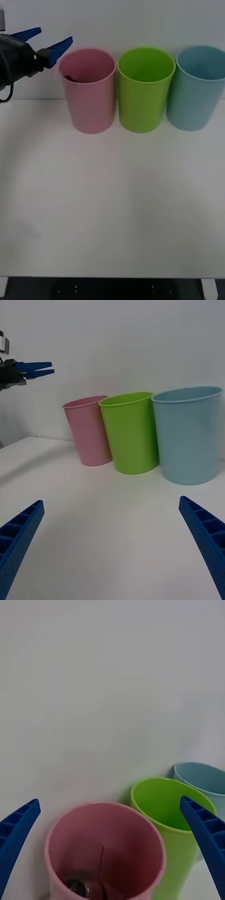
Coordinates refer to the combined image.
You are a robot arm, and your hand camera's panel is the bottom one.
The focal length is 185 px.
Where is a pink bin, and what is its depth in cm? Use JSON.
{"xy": [105, 851], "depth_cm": 35.4}
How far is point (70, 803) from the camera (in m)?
0.32
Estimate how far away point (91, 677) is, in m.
0.26
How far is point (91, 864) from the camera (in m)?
0.36
